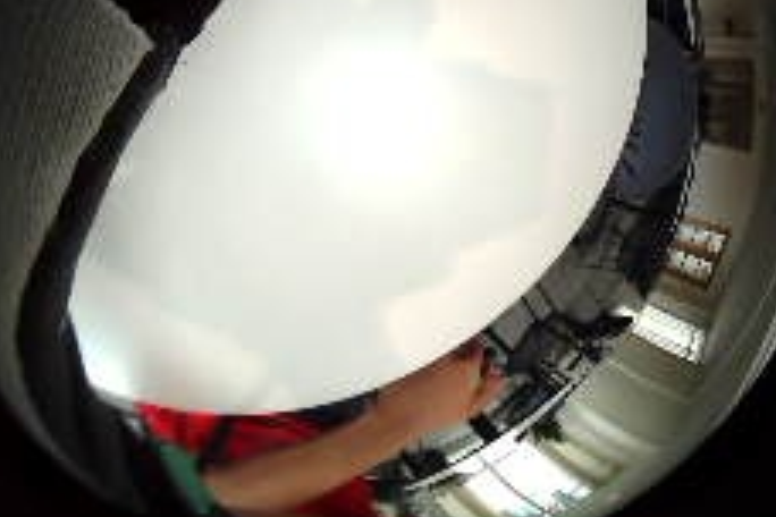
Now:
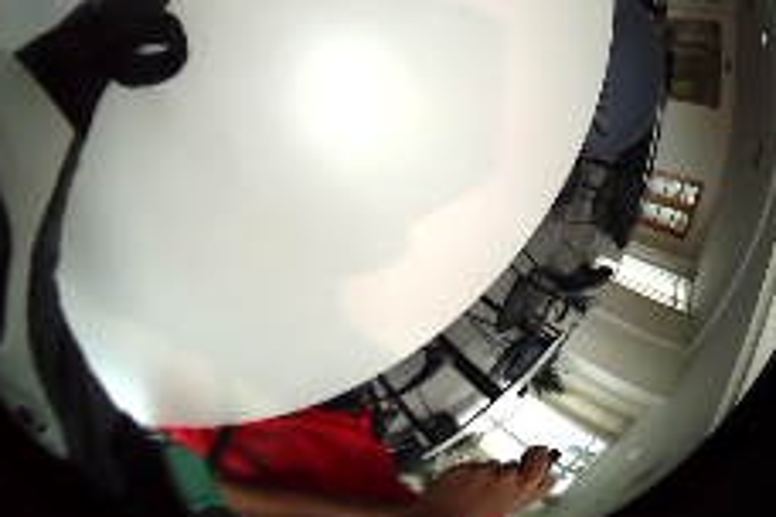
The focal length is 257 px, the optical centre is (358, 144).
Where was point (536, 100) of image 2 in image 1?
[561, 121]
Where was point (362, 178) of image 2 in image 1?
[383, 173]
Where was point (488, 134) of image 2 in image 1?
[511, 148]
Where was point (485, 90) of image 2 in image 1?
[509, 104]
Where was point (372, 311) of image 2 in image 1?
[378, 314]
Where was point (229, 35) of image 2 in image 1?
[276, 27]
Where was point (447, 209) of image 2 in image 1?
[465, 218]
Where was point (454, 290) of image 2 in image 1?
[465, 308]
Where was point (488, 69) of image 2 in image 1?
[513, 85]
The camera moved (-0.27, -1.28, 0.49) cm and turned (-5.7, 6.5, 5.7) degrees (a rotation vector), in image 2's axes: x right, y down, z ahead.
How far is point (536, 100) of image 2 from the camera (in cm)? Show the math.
Match in image 1: (561, 121)
Lens distortion: too large to triangulate
Depth by eye ≈ 14.3 cm
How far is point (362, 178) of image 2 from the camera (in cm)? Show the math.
Match in image 1: (383, 173)
Lens distortion: small
Without the rotation = (383, 173) rotated by (5.7, -6.5, -5.7) degrees = (355, 146)
Shift in y = 146 − 178 = -32 px
Pixels from centre = 146 − 144 = 2 px
Depth = (focal length × move down − pixels from centre × move ahead) / shift = (257 × (-1.28) − 2 × 0.49) / (-32) = (-328.96 − 0.98) / (-32) = -329.94 / (-32) = 10.3 cm
